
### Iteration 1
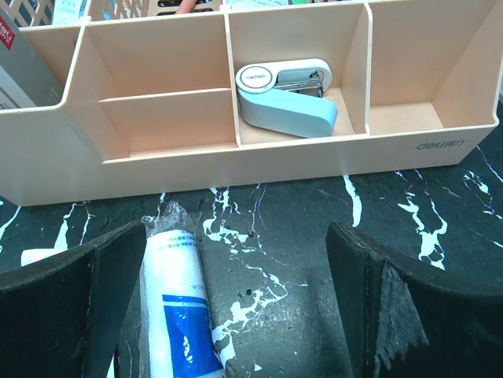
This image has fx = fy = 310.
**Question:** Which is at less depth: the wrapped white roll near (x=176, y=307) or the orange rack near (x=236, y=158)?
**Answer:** the wrapped white roll


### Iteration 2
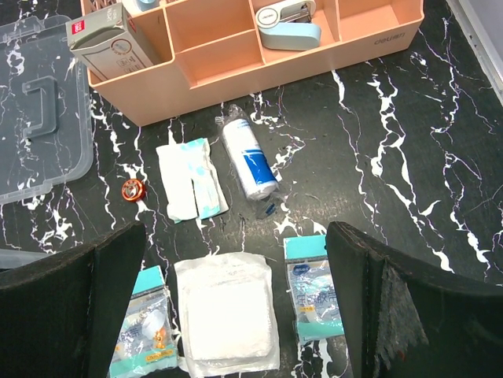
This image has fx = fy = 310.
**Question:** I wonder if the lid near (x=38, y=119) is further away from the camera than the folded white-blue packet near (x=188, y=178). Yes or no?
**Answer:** yes

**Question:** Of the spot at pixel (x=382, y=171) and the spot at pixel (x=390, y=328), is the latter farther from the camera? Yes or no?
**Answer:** no

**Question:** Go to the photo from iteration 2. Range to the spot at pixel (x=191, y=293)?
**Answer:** 30.3cm


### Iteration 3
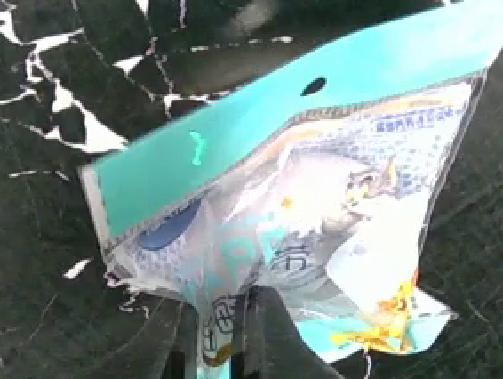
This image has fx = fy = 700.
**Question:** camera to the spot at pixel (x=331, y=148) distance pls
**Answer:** 13.7cm

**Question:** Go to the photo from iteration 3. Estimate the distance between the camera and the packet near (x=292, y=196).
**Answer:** 13.9cm

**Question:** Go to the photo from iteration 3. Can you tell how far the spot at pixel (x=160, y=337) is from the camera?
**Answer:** 10.9cm


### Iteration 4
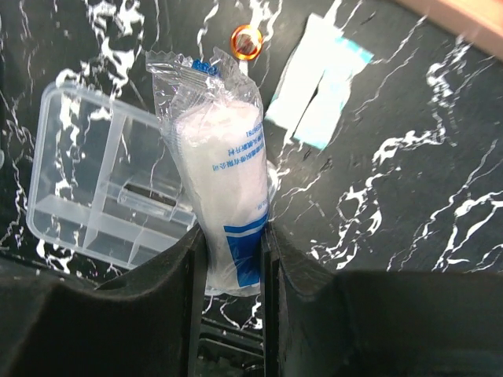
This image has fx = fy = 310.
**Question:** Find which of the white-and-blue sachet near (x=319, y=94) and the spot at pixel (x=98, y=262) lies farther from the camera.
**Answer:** the spot at pixel (x=98, y=262)

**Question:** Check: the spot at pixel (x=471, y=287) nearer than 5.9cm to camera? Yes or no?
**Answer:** yes

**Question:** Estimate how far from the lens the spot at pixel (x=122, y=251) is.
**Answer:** 32.6cm

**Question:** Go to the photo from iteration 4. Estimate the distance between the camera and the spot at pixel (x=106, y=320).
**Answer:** 4.1cm

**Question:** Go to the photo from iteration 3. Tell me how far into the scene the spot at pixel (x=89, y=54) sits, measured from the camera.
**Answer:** 12.5cm


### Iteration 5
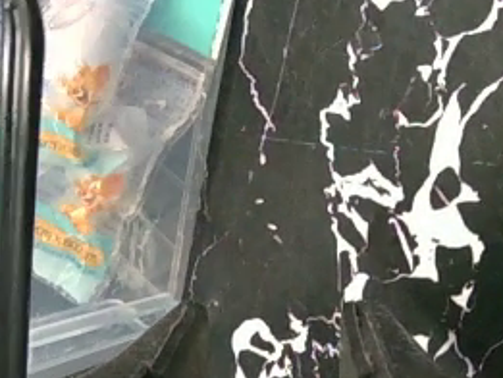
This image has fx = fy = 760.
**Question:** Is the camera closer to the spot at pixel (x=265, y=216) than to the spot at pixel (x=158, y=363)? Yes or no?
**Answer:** no

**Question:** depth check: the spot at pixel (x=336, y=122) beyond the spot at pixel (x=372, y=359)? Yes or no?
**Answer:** yes

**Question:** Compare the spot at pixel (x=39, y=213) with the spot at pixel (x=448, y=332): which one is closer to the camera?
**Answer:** the spot at pixel (x=448, y=332)

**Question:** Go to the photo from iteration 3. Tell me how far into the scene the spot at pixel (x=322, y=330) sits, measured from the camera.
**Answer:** 15.2cm


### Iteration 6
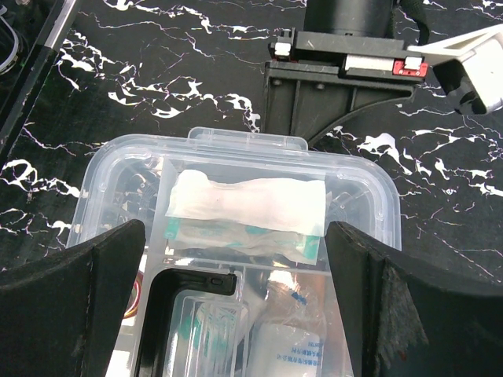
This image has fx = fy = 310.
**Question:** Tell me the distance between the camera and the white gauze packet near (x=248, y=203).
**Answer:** 16.8cm

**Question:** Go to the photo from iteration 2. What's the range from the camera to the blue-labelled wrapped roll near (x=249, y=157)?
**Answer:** 30.6cm

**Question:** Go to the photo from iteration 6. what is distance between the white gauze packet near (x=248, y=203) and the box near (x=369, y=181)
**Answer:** 6.6cm

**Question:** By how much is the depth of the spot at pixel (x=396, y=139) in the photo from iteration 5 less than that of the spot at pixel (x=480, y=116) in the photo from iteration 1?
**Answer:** 4.0cm

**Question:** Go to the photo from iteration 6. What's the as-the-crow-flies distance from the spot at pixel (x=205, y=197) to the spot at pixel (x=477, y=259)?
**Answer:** 26.8cm

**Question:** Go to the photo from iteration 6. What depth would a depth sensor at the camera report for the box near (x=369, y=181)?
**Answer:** 16.5cm

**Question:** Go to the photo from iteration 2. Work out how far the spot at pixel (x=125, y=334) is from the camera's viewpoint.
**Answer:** 30.2cm

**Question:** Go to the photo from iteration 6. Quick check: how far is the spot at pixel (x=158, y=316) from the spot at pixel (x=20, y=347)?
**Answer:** 8.1cm

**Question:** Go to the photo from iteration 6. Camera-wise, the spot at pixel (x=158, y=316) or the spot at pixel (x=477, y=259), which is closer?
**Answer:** the spot at pixel (x=158, y=316)

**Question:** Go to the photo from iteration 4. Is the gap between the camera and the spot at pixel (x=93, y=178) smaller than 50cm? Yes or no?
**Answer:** yes

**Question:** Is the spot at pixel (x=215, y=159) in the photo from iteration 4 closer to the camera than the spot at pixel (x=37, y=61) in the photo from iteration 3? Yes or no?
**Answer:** yes

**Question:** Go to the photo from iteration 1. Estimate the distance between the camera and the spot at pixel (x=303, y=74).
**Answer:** 20.3cm

